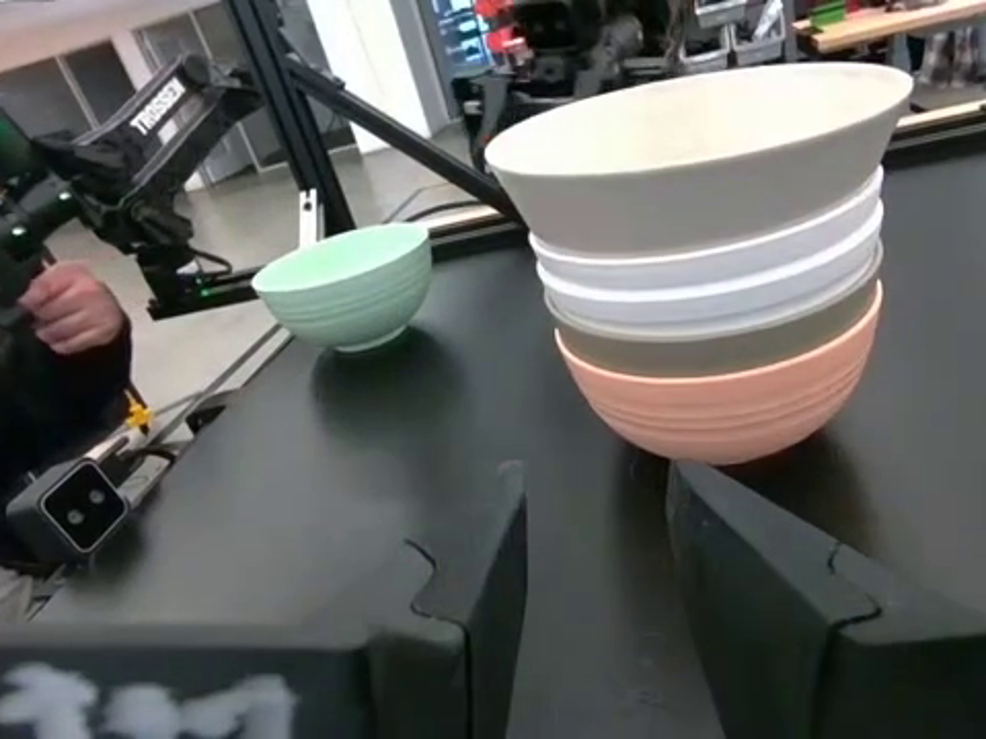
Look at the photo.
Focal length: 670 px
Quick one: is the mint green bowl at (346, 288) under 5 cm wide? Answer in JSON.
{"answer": false}
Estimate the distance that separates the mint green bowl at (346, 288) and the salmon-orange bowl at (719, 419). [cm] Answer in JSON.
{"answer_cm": 32.3}
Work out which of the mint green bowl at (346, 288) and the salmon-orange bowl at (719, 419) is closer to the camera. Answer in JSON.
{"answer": "salmon-orange bowl"}
